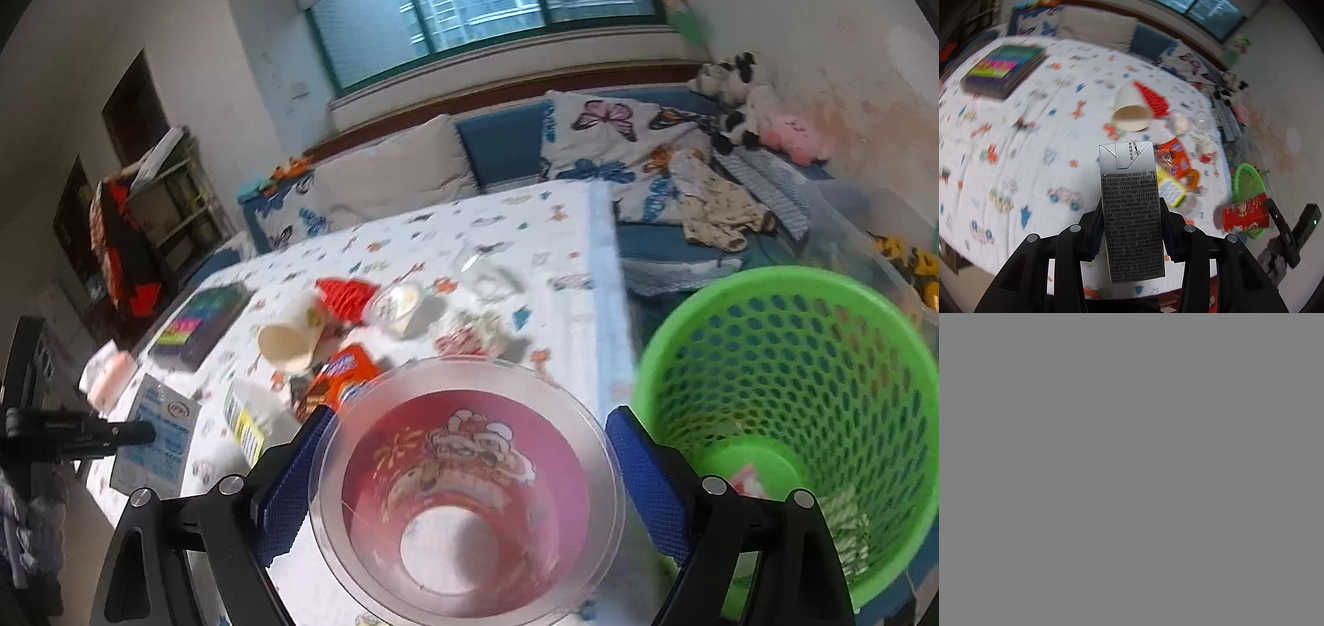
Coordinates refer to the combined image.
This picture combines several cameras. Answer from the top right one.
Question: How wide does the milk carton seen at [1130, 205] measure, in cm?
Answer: About 4.0 cm

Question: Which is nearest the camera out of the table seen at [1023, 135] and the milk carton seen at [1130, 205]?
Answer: The milk carton

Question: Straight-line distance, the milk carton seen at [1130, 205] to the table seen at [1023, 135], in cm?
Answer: About 22.3 cm

